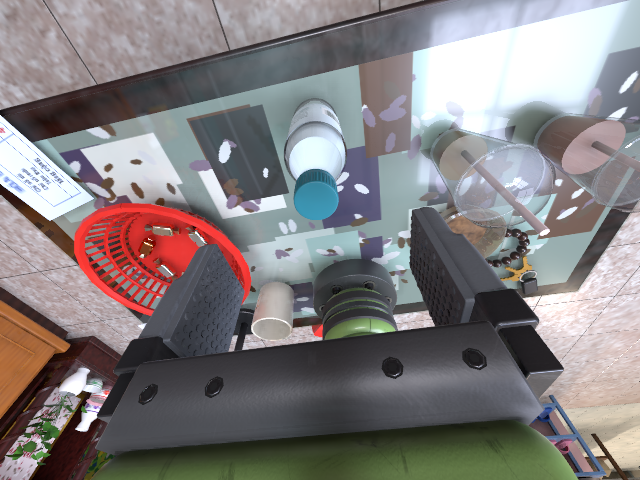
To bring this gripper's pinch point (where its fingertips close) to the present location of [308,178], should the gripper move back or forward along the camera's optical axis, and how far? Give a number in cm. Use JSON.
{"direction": "forward", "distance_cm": 4.1}

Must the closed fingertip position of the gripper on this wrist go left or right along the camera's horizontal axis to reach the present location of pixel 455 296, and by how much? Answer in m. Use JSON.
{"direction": "right", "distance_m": 0.045}

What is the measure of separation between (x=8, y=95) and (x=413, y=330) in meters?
1.222

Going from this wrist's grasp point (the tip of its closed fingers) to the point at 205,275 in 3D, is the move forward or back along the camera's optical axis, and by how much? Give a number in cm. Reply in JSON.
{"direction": "back", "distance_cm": 2.1}

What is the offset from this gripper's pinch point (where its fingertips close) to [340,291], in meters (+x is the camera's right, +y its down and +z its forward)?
(0.041, 0.093, 0.359)

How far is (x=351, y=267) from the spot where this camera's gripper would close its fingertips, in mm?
369

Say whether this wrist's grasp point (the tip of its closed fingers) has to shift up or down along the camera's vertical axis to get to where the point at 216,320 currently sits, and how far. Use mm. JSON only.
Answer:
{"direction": "down", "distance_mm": 28}

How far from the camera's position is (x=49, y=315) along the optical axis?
1.371 meters

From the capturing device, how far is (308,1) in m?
0.614

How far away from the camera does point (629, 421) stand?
2.713 metres

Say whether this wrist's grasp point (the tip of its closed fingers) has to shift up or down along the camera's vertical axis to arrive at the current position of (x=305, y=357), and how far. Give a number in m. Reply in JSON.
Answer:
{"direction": "down", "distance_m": 0.021}

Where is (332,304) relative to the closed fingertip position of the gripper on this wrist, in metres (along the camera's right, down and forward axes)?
(0.025, 0.113, 0.339)

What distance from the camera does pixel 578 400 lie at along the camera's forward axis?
230.1 cm

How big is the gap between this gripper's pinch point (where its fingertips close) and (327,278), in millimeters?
373

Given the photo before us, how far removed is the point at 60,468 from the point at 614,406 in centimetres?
447.5

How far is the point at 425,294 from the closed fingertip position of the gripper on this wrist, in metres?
0.055

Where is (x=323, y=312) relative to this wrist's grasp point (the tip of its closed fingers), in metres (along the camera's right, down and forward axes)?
(0.008, 0.134, 0.358)

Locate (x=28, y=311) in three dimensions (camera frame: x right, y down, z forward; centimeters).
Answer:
(-152.5, 37.4, 131.0)

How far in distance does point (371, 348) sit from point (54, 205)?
1.941 feet

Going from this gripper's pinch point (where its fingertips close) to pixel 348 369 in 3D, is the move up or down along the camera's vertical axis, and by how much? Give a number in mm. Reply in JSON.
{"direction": "down", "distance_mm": 22}
